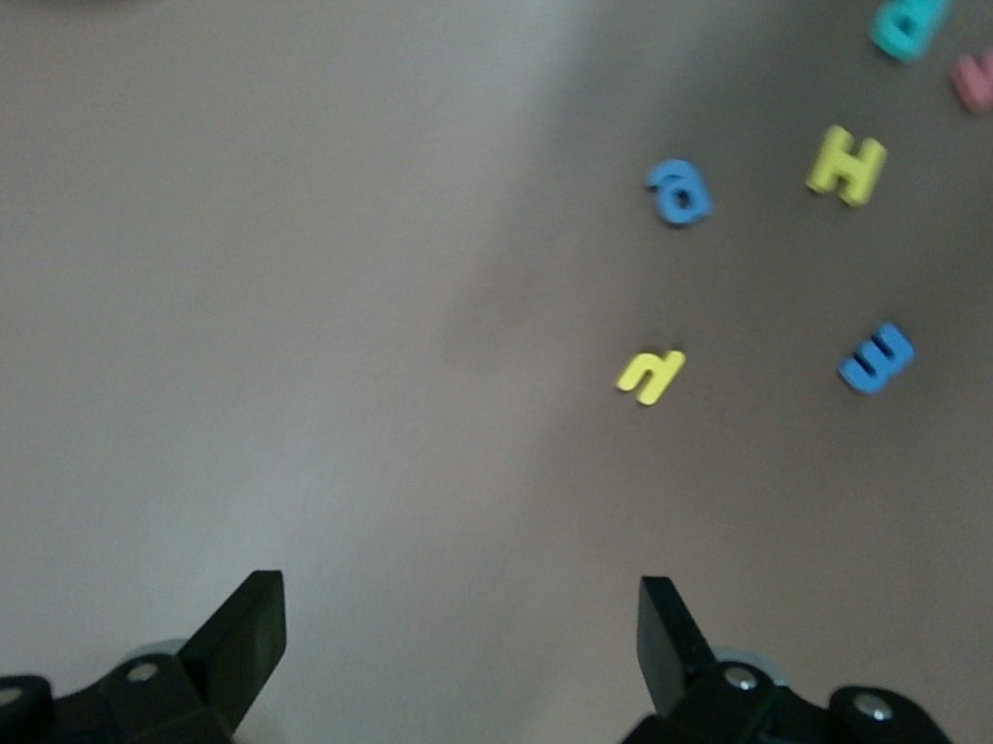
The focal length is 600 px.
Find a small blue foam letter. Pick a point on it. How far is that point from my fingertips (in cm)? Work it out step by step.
Where the fingertips would meet: pixel (463, 605), depth ≈ 16.4 cm
Small blue foam letter: pixel (680, 194), depth ≈ 32.0 cm
Ahead = object depth - fingertip depth = 32.0 - 16.4 = 15.6 cm
Right of the fingertips ≈ 10.6 cm
Down from the fingertips ≈ -16.1 cm
Distance = √(ahead² + right² + down²) = √(15.6² + 10.6² + (-16.1)²) = 24.8 cm
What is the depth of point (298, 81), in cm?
30.5
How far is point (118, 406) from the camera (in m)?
0.324
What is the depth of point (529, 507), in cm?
34.2
